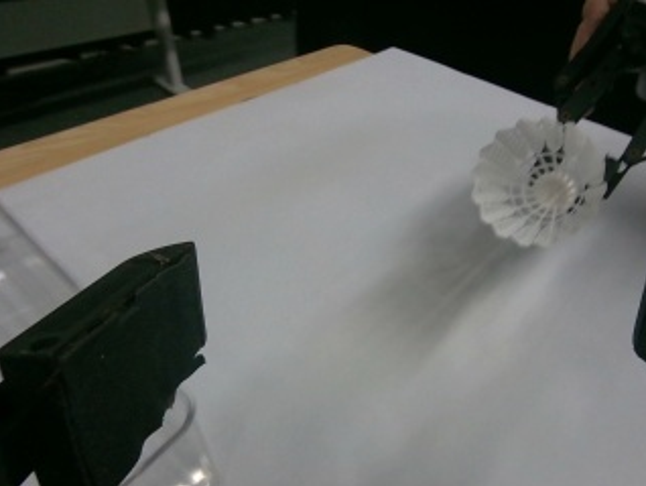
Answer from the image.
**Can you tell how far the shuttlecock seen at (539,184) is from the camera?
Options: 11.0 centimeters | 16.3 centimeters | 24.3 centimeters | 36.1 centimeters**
24.3 centimeters

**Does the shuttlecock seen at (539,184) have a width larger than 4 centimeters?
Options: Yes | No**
Yes

